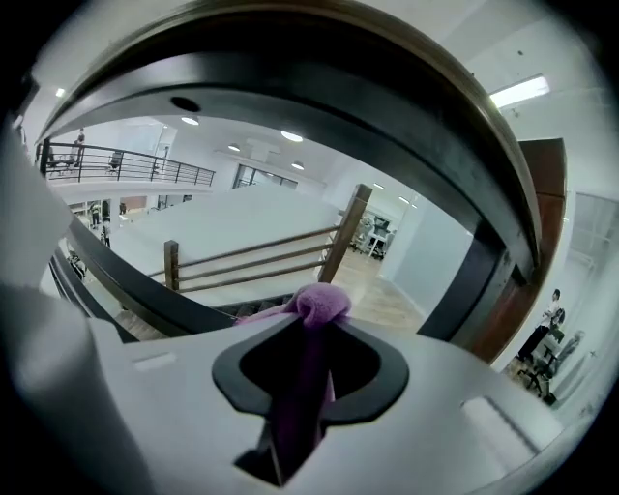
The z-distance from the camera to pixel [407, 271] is 254.9 cm.
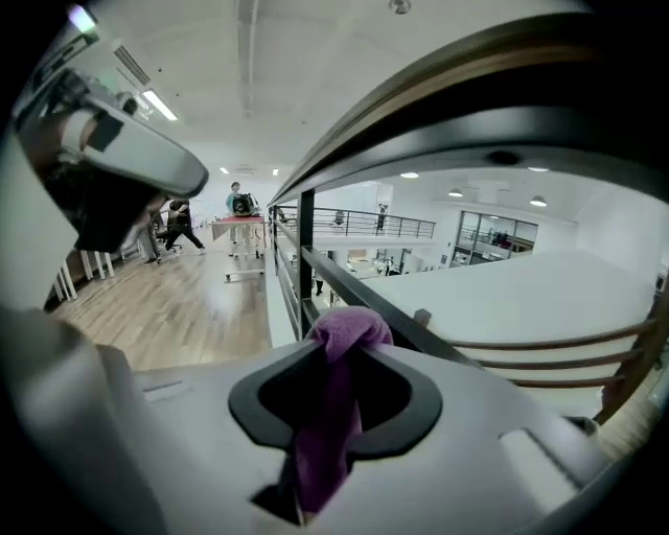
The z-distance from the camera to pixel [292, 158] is 369.1 cm.
